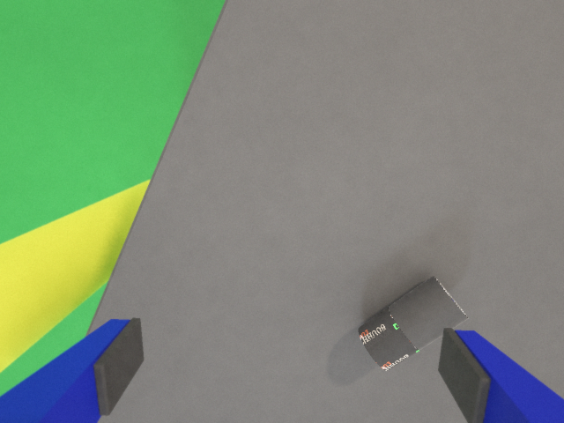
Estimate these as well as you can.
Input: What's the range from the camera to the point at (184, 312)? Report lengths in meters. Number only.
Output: 0.215
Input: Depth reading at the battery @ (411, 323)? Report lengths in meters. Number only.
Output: 0.181
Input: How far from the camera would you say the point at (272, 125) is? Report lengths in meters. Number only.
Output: 0.183
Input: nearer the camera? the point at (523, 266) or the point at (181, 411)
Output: point at (523, 266)
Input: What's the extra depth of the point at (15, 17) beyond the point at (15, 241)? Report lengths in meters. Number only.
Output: 0.562
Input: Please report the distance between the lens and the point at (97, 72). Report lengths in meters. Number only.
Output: 0.914
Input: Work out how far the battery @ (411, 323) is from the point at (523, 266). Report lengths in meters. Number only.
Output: 0.071
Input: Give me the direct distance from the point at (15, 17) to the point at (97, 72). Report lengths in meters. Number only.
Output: 0.229
